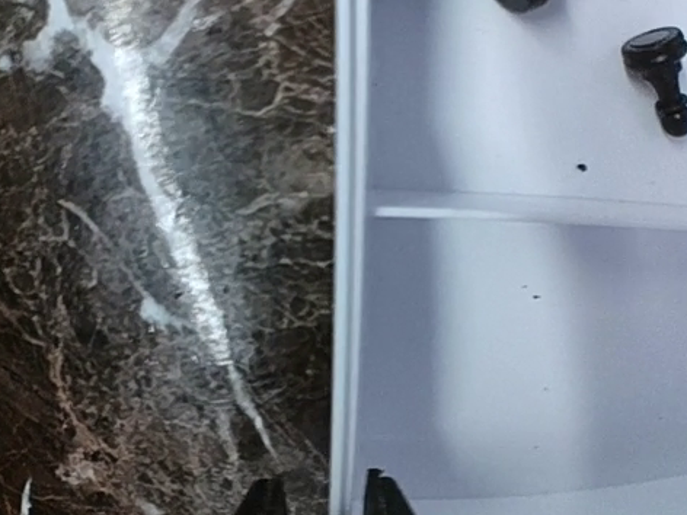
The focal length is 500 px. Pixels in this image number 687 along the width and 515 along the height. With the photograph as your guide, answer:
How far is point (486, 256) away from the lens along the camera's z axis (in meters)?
0.110

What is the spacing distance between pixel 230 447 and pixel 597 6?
14.2 cm

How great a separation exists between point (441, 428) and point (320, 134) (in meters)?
0.076

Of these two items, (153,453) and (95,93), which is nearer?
(95,93)

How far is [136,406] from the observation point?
0.122 m

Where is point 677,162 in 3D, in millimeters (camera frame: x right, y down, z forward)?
(82, -23, 102)

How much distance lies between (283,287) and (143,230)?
0.036 metres

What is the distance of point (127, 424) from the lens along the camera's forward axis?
12.4cm

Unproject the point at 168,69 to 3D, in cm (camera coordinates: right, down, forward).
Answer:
(-4.0, -4.3, 10.4)

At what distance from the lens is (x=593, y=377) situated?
116 millimetres

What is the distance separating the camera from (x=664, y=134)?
10.0 cm

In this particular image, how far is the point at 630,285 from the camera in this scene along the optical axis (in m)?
0.110

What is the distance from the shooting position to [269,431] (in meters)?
0.122

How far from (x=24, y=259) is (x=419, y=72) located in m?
0.110

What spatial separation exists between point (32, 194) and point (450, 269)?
10.6 centimetres

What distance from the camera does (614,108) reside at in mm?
99

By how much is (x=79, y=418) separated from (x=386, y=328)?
91 mm

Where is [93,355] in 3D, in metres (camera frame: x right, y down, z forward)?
(-0.066, 0.026, 0.120)

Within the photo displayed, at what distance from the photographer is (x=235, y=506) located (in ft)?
0.421
